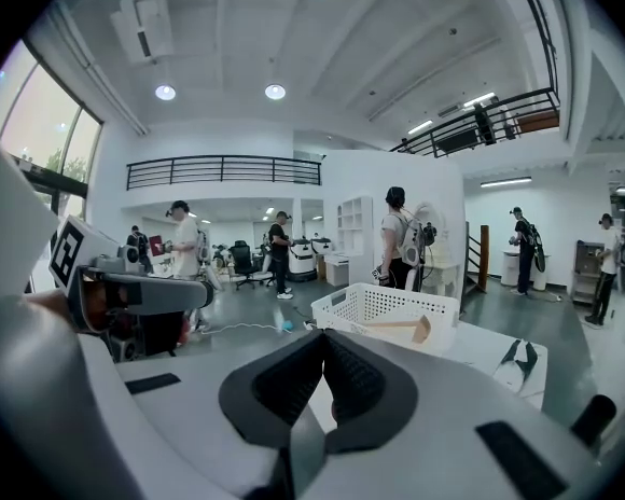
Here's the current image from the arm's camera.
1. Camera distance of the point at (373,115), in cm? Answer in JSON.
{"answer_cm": 511.0}
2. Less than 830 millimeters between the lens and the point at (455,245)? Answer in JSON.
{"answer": false}
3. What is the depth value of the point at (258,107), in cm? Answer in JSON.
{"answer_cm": 414.5}
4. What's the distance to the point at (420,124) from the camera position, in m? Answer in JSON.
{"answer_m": 4.954}
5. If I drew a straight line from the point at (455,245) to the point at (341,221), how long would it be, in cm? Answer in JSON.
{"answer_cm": 245.2}
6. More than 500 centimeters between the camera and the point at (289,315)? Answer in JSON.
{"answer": false}
